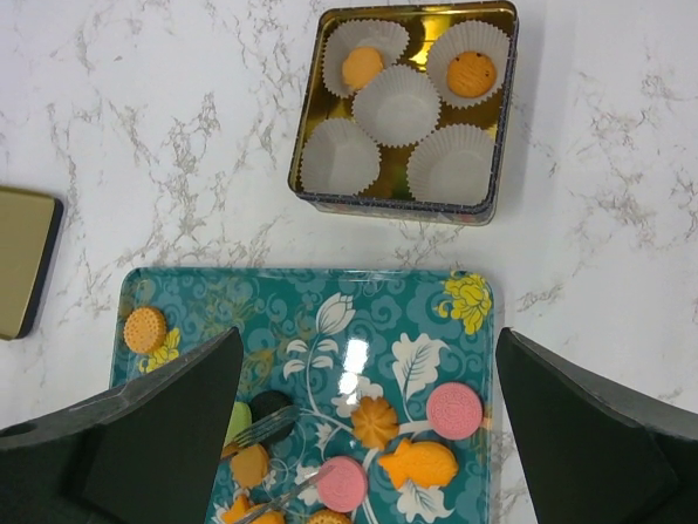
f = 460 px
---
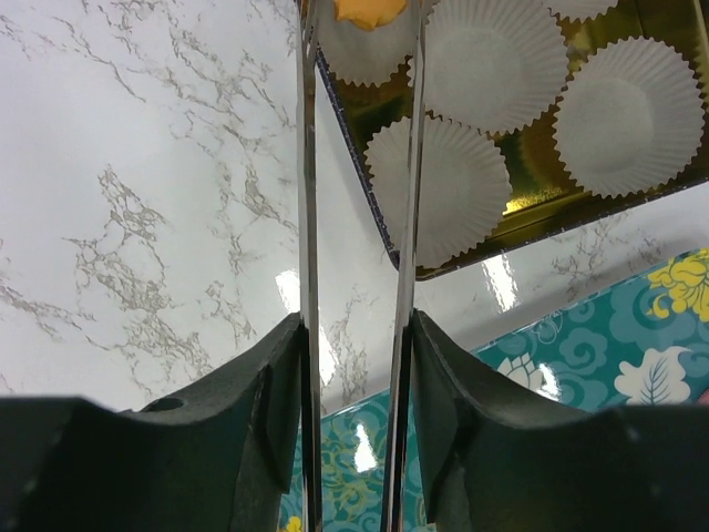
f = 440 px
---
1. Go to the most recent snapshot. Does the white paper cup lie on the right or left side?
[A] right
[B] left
A
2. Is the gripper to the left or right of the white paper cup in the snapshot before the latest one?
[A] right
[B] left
B
